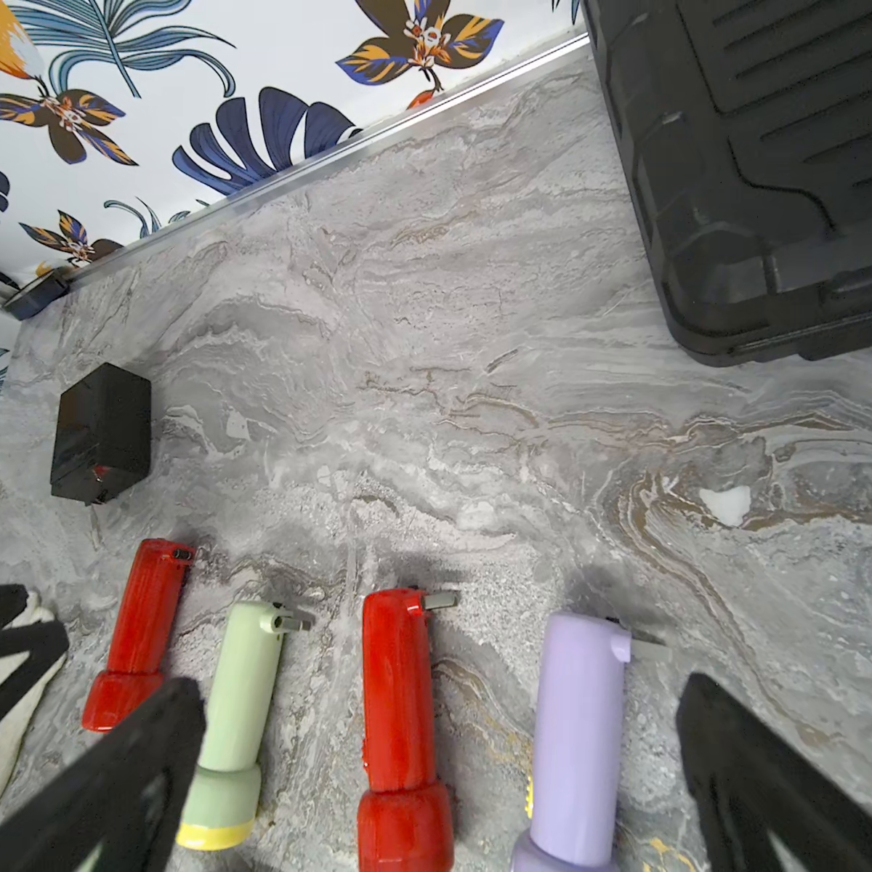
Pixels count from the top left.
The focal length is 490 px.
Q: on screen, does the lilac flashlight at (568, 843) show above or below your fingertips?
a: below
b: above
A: a
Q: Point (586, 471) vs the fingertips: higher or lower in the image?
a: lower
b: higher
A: b
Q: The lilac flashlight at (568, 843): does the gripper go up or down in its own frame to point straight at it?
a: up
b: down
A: b
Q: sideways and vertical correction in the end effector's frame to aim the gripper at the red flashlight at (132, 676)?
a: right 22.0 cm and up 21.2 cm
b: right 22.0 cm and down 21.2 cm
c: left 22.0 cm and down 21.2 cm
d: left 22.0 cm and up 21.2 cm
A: c
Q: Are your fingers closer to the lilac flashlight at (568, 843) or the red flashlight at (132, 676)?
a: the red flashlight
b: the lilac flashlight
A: b
